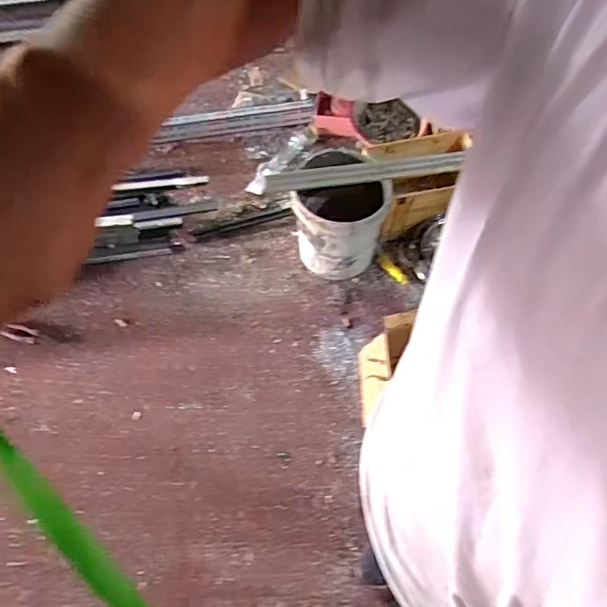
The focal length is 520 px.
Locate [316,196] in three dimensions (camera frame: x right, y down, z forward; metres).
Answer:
(0.042, -0.346, 1.705)

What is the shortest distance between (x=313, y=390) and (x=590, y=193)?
1.366 metres

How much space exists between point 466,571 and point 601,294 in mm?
224

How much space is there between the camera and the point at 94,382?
1563 millimetres

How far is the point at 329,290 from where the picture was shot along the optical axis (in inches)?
68.10

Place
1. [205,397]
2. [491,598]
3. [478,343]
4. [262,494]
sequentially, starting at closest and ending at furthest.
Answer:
[478,343]
[491,598]
[262,494]
[205,397]

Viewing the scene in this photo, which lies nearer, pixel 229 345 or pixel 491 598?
pixel 491 598

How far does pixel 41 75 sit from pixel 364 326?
4.841ft

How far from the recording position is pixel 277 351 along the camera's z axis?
63.33 inches

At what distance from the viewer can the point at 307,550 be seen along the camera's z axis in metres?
1.319

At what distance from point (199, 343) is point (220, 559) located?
625mm

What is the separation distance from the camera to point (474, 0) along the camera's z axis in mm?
267

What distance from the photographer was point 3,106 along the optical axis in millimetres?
216

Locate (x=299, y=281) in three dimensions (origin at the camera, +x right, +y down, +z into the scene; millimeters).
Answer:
(-15, -71, 1753)

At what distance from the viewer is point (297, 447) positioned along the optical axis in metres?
1.460

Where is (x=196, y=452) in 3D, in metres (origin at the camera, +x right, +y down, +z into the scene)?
(-0.299, 0.418, 1.449)

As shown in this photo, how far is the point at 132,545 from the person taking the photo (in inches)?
51.79

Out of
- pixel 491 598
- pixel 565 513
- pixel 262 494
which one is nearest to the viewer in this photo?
pixel 565 513

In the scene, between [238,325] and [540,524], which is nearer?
[540,524]

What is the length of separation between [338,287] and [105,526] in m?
0.978

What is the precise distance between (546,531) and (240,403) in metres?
1.307

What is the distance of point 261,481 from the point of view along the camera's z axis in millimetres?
1414

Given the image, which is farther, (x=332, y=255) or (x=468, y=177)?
(x=332, y=255)
